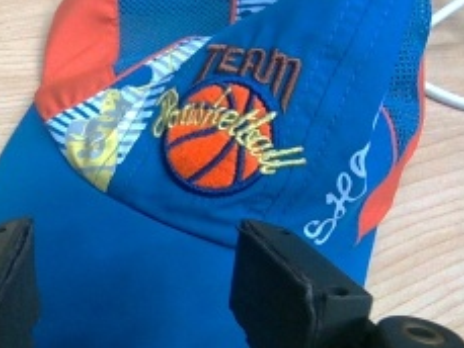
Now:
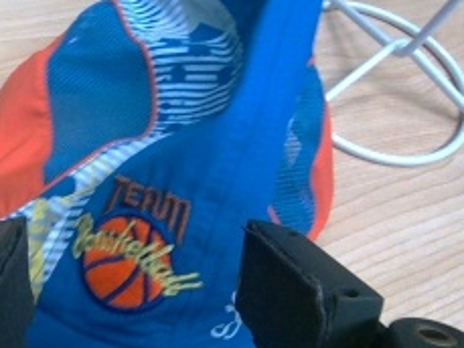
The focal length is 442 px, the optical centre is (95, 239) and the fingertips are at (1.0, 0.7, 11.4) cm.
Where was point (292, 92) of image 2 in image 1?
out of view
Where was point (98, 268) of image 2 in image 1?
[183, 144]
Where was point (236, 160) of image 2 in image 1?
[362, 9]
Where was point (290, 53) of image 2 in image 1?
out of view
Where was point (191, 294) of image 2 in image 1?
[291, 172]
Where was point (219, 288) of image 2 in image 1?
[325, 167]
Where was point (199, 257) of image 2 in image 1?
[306, 128]
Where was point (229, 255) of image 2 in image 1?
[343, 128]
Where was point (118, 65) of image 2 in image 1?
out of view
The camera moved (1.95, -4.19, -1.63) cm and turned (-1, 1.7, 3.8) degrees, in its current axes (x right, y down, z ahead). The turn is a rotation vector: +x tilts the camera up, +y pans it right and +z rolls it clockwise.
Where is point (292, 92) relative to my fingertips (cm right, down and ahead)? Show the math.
Match in image 1: out of view, so can't triangulate
Depth by eye ~ 13.6 cm
Right of the camera = (x - centre x) * depth / focal length = (292 - 95) * 13.6 / 442 = 6.1 cm
Down from the camera = (y - centre y) * depth / focal length = (92 - 239) * 13.6 / 442 = -4.5 cm
From the fingertips = (right, down, depth) - fingertips = (6.1, -4.5, 13.6) - (1.0, 0.7, 11.4) = (5.1, -5.2, 2.2) cm
Between the fingers? no
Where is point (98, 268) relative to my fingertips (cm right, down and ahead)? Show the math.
Match in image 1: (183, 144)
Lens distortion: small
Corrected for the turn = (183, 144) rotated by (1, -1.7, -3.8) degrees = (163, 131)
Shift in y = 131 - 268 = -137 px
Pixels from centre = 131 - 239 = -108 px
Depth = (focal length * move down - pixels from centre * move ahead) / shift = (442 * (-4.19) - (-108) * (-1.63)) / (-137) = (-1851.98 - 176.04) / (-137) = -2028.02 / (-137) = 14.8 cm
Right of the camera = (x - centre x) * depth / focal length = (98 - 95) * 14.8 / 442 = 0.1 cm
Down from the camera = (y - centre y) * depth / focal length = (268 - 239) * 14.8 / 442 = 1.0 cm
From the fingertips = (right, down, depth) - fingertips = (0.1, 1.0, 14.8) - (1.0, 0.7, 11.4) = (-0.9, 0.3, 3.4) cm
Between the fingers? no
